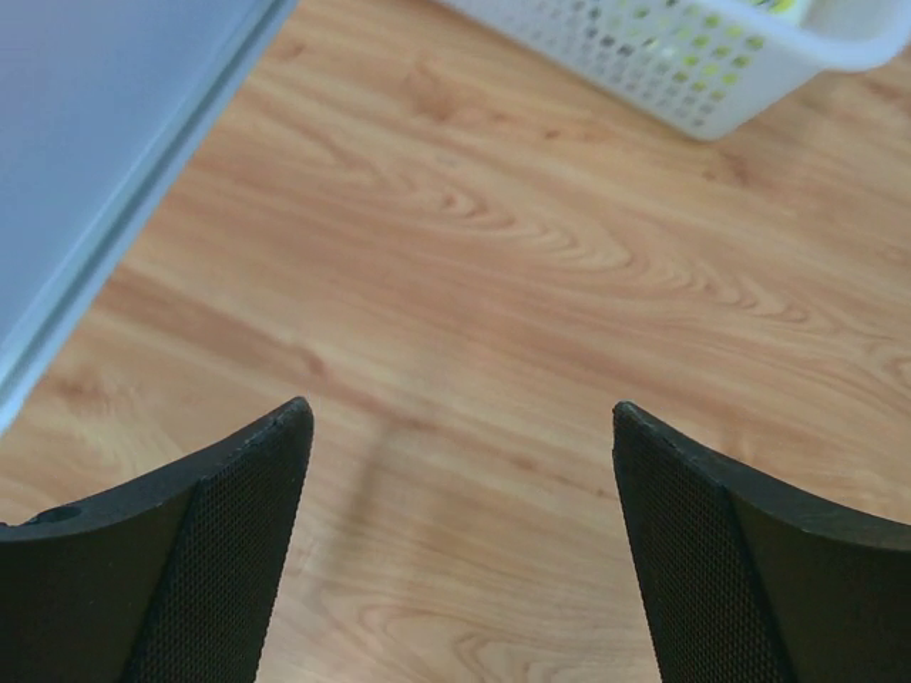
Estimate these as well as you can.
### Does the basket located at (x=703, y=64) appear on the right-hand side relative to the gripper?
Yes

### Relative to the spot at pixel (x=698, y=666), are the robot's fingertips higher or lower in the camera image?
Higher

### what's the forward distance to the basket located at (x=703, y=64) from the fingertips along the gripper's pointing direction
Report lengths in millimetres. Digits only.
195

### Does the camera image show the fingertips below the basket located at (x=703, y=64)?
Yes

